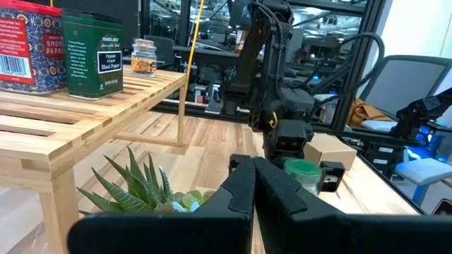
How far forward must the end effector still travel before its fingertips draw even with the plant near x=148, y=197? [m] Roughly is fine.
Approx. 0.08 m
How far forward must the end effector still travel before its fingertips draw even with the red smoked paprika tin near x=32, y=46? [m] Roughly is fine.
Approx. 0.12 m
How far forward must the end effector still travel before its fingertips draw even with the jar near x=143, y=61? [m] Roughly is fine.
Approx. 0.29 m
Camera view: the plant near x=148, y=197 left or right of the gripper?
Left
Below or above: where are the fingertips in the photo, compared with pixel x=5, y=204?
Above
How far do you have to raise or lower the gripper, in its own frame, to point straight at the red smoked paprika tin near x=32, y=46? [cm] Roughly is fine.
Up 6 cm
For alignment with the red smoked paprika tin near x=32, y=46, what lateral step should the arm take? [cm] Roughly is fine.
Left 19 cm
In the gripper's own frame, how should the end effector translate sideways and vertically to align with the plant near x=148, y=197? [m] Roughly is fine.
Left 0.08 m, down 0.07 m
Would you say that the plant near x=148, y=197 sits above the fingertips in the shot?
No
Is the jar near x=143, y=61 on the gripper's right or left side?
Left
